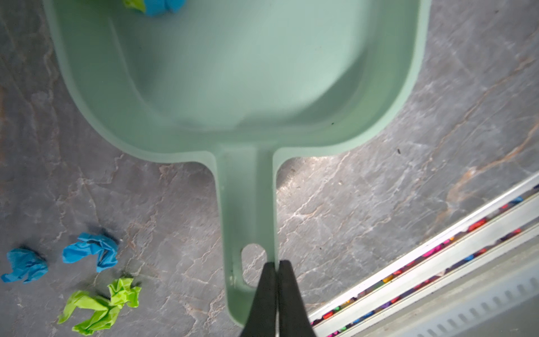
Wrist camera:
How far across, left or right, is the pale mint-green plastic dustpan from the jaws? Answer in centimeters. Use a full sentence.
Measured left/right from the fingertips, the pale mint-green plastic dustpan sits 1.8 cm left.
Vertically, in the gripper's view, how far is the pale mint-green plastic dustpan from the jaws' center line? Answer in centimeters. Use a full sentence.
For the arm to point straight at the pale mint-green plastic dustpan, its up/down shift in the gripper's own frame is 7.8 cm up.
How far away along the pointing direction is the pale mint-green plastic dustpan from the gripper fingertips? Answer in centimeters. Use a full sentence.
The forward distance from the fingertips along the gripper's pointing direction to the pale mint-green plastic dustpan is 4.9 cm.
